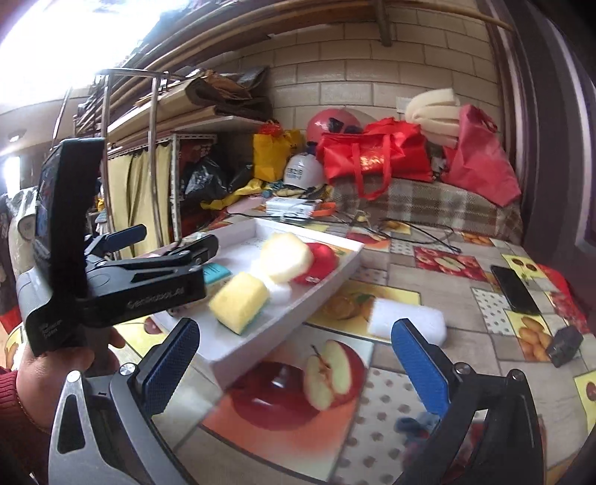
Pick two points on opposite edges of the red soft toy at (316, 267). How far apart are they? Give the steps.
Real size ≈ 5.9 cm
Endpoints: (310, 284), (325, 244)
Size in the image = √((325 − 310)² + (284 − 244)²) = 43 px
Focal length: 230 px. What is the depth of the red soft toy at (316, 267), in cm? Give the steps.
Distance from the camera = focal length × real size ÷ size in the image = 230 × 5.9 ÷ 43 = 31.6 cm
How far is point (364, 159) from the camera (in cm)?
69.8
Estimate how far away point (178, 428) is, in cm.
12.1
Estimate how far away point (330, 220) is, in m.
0.61
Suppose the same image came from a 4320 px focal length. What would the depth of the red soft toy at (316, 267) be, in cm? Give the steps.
Distance from the camera = focal length × real size ÷ size in the image = 4320 × 5.9 ÷ 43 = 592.7 cm
